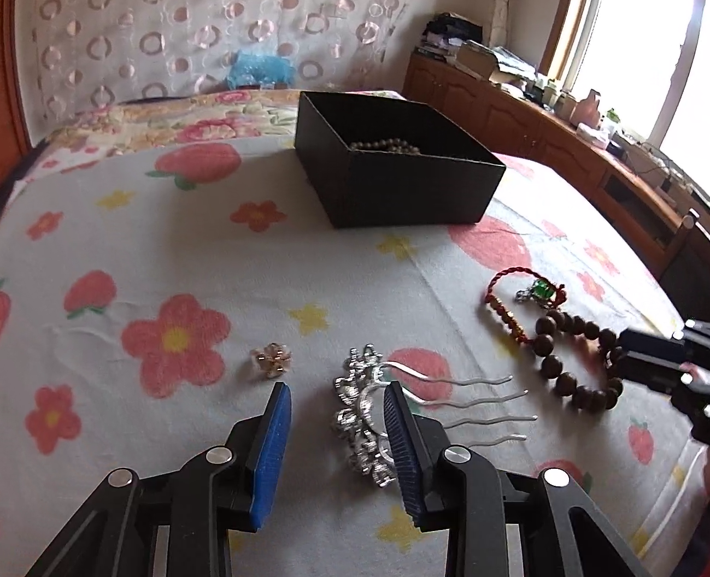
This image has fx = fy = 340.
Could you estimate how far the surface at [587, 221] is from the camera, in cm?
I'd estimate 34.6cm.

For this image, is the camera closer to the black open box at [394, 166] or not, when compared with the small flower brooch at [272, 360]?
No.

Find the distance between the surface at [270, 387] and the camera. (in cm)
About 13.6cm.

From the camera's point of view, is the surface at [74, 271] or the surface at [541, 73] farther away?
My answer is the surface at [541, 73].

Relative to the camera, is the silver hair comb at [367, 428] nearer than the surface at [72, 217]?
Yes.

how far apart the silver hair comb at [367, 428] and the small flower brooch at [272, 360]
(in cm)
Estimated: 4.9cm.

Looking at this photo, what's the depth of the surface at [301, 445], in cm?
I'd say 12.2cm.

